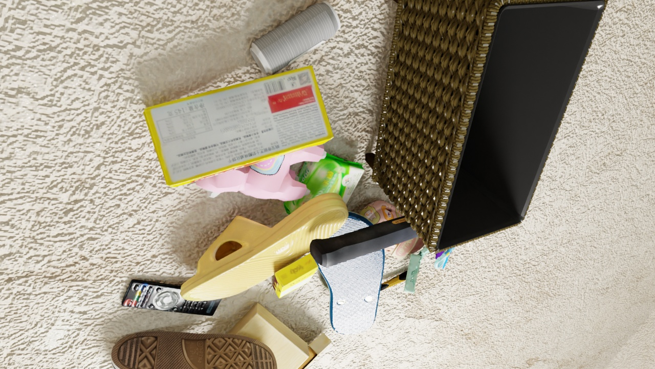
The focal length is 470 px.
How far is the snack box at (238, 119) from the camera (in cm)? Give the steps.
Edges: (154, 148), (322, 98)
Physical span across the line of sight ≈ 20.6 cm
Span in the image = √((322 - 154)² + (148 - 98)²) = 175 px
Distance = focal length · physical span / span in the image = 470 · 20.6 / 175 = 55.3 cm
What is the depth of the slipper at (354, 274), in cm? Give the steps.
Edges: (359, 214), (339, 333)
Physical span across the line of sight ≈ 20.7 cm
Span in the image = √((359 - 339)² + (333 - 214)²) = 121 px
Distance = focal length · physical span / span in the image = 470 · 20.7 / 121 = 80.4 cm
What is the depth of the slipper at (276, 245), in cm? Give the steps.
Edges: (182, 297), (338, 195)
Physical span across the line of sight ≈ 26.8 cm
Span in the image = √((338 - 182)² + (297 - 195)²) = 186 px
Distance = focal length · physical span / span in the image = 470 · 26.8 / 186 = 67.7 cm
